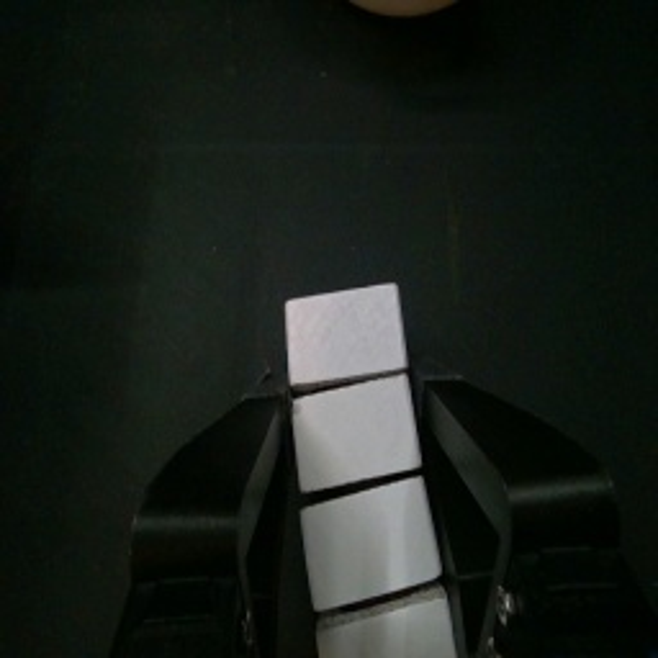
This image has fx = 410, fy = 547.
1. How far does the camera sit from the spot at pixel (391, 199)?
163 mm
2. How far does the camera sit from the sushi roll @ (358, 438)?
115 mm
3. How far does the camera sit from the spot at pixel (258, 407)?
107 mm
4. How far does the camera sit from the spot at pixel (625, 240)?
149 mm
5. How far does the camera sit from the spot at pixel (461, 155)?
164 mm
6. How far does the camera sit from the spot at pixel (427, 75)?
174 mm
